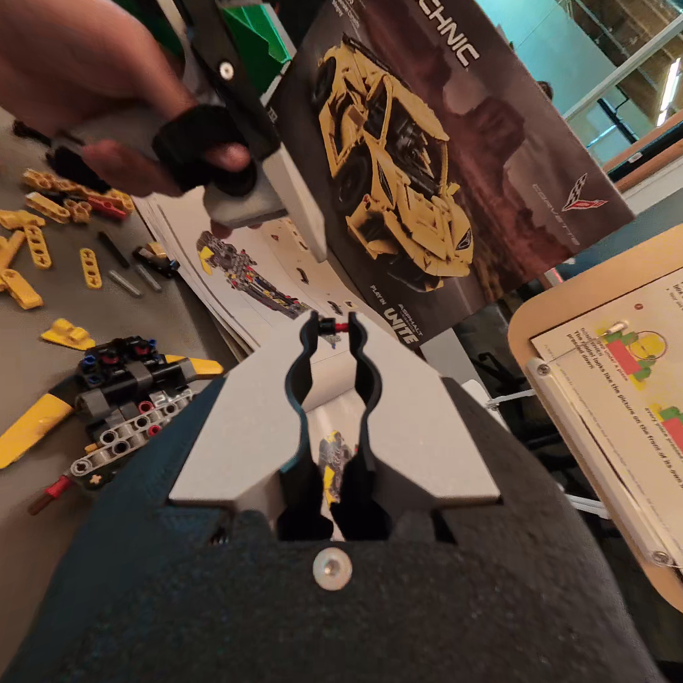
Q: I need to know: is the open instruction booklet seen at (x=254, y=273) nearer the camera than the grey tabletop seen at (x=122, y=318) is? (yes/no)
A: No
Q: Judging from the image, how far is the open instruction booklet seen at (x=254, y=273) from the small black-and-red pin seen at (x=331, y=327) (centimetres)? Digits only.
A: 20.0
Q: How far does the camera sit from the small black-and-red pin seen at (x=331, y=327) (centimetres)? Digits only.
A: 14.1
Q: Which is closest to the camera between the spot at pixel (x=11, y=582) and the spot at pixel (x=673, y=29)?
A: spot at pixel (x=11, y=582)
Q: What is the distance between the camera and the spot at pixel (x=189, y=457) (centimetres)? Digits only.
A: 7.0
